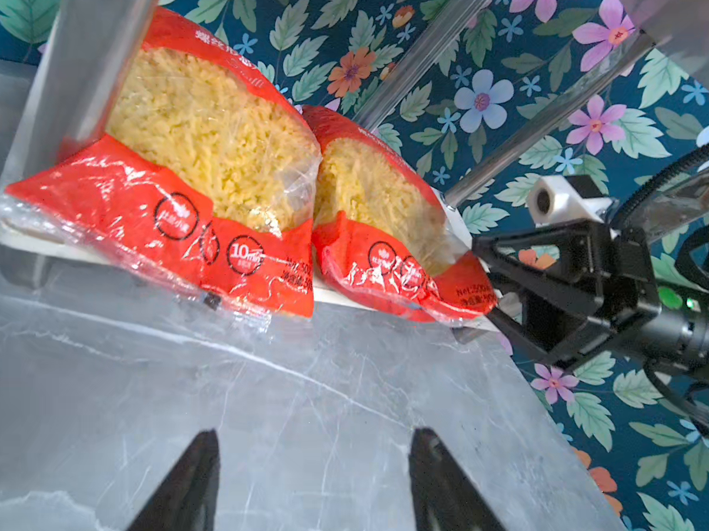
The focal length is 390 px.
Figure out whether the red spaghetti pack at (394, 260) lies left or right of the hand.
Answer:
Right.
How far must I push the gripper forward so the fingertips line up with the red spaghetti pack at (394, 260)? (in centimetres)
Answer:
17.7 centimetres.
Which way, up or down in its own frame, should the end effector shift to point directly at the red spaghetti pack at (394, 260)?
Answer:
Down.
